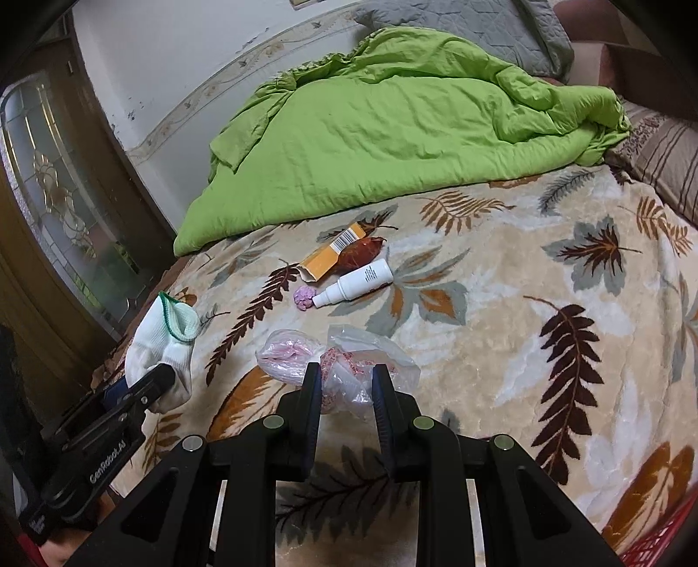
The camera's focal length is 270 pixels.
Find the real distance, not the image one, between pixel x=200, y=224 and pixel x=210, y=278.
That's roughly 23.4 cm.
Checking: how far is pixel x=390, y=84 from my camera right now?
50.3 cm.
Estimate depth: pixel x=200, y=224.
Pixel x=200, y=224 sits about 64.4 cm away.
